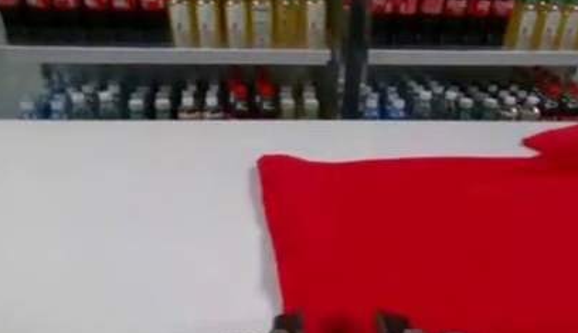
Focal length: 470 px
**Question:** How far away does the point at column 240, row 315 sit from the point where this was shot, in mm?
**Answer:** 287 mm

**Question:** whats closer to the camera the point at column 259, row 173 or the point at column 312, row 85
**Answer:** The point at column 259, row 173

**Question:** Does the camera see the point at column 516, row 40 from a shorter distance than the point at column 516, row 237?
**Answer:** No

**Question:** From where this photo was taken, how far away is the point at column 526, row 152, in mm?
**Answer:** 522 mm

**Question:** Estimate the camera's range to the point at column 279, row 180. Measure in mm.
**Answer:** 431 mm

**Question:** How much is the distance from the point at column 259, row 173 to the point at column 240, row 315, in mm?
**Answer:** 177 mm

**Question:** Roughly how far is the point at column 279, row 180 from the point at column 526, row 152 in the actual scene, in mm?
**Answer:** 294 mm

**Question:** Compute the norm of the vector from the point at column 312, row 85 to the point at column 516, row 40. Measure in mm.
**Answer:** 626 mm

